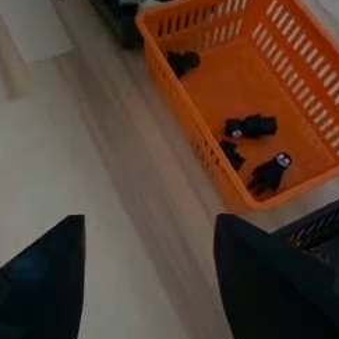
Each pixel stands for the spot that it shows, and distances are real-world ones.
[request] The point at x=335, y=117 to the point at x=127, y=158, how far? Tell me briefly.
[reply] Best guess: 14.6 cm.
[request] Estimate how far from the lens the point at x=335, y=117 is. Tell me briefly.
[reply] 33.1 cm, roughly.
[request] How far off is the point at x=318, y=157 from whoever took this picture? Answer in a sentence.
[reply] The depth is 34.2 cm.
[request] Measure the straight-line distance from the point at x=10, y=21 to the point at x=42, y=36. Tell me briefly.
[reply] Looks like 3.1 cm.
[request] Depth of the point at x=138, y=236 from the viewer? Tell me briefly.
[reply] About 30.1 cm from the camera.
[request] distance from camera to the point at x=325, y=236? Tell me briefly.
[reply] Close to 30.5 cm.
